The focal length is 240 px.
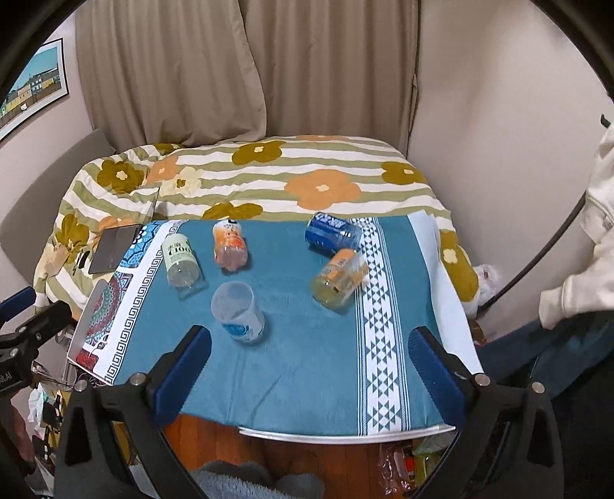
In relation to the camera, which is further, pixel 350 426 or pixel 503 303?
pixel 503 303

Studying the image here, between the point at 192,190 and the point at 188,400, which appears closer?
the point at 188,400

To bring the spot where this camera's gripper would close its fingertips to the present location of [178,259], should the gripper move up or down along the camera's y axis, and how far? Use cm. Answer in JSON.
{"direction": "up", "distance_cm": 4.1}

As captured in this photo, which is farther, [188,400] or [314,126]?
[314,126]

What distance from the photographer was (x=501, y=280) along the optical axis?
63.6 cm

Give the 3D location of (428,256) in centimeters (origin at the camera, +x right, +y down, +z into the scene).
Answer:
(22.9, -1.1, 40.5)

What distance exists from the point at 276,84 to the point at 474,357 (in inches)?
59.70

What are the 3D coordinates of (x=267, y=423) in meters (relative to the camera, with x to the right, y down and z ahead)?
(-0.052, 0.208, 0.248)

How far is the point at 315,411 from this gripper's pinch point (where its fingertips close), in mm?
206

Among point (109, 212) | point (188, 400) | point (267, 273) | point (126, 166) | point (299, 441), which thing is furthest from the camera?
point (126, 166)

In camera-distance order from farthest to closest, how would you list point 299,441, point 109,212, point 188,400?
point 109,212, point 188,400, point 299,441

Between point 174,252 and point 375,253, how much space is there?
1.202ft

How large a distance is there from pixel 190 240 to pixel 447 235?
69.4cm

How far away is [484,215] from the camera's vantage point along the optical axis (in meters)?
0.723

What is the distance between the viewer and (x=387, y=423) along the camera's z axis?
0.242 m

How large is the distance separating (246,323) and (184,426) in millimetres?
951

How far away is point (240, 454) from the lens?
710 mm

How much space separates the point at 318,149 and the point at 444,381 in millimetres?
1182

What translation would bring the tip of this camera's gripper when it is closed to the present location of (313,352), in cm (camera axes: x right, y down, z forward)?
(0.7, 9.2, 18.9)

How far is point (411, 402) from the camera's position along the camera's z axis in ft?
0.844

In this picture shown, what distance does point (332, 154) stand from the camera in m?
1.061

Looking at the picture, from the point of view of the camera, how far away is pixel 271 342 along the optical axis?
1.078 feet

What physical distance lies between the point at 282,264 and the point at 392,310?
0.207m

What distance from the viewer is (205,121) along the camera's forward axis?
1.201 m

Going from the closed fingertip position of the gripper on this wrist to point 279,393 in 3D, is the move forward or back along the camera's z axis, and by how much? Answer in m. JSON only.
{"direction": "forward", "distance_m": 0.149}

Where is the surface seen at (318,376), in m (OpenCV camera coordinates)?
(0.014, 0.156, 0.294)

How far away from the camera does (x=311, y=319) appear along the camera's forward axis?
352 millimetres
